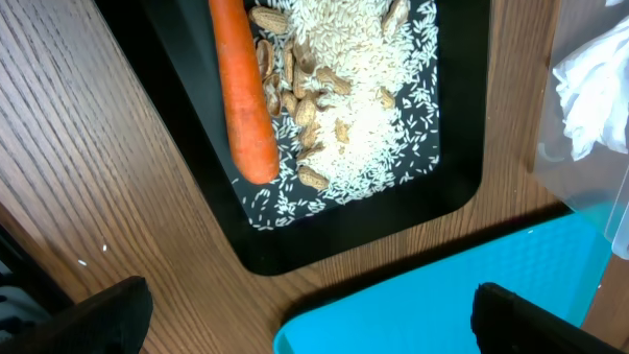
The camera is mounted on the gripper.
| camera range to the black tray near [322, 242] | 26.7 cm |
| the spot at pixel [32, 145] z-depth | 20.4 cm |
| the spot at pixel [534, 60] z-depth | 25.4 cm |
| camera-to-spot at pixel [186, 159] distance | 19.1 cm |
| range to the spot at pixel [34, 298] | 23.5 cm |
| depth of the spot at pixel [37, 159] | 20.9 cm |
